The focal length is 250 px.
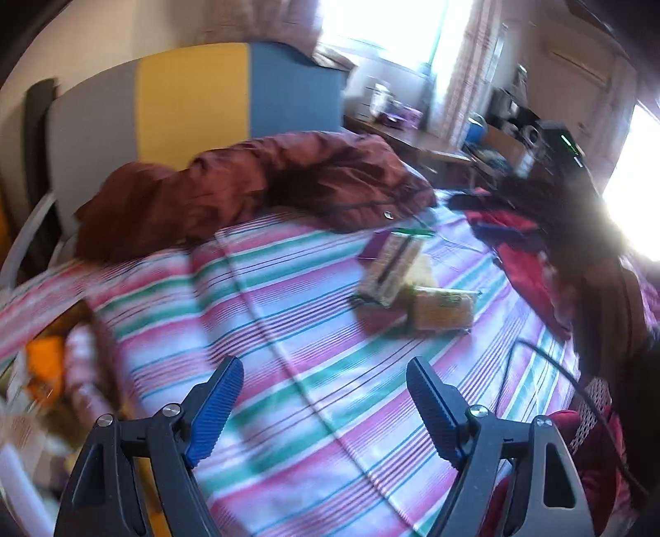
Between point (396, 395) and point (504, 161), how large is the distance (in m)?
2.04

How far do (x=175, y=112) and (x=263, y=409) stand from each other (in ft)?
2.77

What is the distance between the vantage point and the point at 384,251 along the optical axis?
29.3 centimetres

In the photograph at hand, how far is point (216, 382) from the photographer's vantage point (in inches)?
3.48

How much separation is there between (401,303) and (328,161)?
25.9 centimetres

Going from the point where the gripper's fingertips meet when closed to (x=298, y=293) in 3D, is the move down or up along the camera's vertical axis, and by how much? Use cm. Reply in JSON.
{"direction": "up", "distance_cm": 3.0}

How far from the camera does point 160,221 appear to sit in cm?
24.3

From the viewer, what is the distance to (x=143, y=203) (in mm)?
231

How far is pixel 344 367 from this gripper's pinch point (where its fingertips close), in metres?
0.12

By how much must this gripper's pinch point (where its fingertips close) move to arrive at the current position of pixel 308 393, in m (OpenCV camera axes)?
(-0.014, 0.057, 0.081)

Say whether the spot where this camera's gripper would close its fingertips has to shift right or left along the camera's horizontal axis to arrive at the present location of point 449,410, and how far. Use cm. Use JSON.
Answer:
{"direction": "right", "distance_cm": 4.2}

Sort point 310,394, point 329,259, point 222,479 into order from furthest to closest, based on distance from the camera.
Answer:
point 329,259 > point 310,394 > point 222,479

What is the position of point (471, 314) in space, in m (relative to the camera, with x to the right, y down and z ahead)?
(0.182, 0.033, 0.276)

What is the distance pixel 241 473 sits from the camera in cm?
15.7

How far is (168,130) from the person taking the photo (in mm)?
569

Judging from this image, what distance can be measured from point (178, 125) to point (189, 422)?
86.1 cm

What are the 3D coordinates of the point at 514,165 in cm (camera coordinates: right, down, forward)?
(157.2, -101.6, 148.5)

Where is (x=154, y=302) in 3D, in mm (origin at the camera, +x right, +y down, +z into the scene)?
(-193, 16, 243)

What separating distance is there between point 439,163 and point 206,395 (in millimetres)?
1379

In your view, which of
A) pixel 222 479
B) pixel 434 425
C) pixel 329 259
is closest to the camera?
pixel 434 425

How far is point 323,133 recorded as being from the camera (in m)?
0.38

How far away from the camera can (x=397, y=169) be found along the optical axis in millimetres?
432

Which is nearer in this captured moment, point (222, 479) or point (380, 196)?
point (222, 479)

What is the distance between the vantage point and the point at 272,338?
0.796ft

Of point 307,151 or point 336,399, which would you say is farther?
point 307,151

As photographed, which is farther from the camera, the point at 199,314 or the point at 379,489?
the point at 199,314

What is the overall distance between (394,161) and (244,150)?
0.28 meters
